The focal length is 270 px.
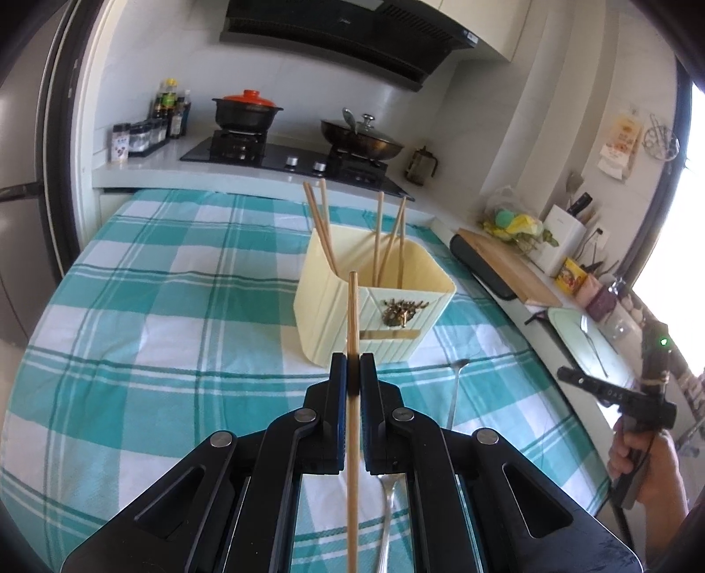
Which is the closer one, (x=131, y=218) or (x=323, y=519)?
(x=323, y=519)

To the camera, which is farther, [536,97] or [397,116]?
[397,116]

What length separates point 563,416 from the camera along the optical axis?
34.9 centimetres

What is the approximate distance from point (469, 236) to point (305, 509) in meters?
0.734

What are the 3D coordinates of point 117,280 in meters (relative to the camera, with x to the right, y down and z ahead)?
(-0.339, -0.016, 0.288)

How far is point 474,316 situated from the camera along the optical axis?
511 millimetres

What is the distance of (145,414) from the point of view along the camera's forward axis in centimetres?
18.7

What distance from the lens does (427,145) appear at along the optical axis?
1.177m

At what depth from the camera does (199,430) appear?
20.1cm

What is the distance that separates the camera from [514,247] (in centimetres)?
87.5

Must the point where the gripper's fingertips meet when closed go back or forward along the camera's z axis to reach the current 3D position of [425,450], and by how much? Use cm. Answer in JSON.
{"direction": "back", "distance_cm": 7.3}

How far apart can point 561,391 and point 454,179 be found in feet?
3.013

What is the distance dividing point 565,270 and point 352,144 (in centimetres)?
88.7

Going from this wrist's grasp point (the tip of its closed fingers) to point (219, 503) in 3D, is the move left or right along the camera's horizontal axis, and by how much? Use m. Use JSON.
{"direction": "left", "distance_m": 0.030}

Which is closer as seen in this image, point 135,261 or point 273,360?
point 273,360

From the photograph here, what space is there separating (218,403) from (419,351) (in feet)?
0.920

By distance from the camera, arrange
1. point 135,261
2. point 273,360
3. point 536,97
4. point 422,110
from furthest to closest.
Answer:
point 422,110, point 536,97, point 135,261, point 273,360

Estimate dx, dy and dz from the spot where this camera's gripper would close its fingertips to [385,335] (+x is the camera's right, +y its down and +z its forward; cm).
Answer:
(4.0, 1.4, 17.3)

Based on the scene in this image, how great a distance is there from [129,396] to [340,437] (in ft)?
0.848

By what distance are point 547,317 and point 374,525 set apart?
52.1 cm

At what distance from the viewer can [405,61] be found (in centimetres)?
80.1

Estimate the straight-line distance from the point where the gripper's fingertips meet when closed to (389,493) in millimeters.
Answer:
181

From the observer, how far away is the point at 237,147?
72.1 centimetres

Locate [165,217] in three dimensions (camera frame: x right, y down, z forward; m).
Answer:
(-0.375, -0.152, 0.446)

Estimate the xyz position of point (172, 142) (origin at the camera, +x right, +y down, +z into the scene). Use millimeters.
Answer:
(-646, -544, 721)

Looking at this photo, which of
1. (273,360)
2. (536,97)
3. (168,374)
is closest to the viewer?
(168,374)

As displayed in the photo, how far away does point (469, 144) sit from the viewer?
0.932 meters
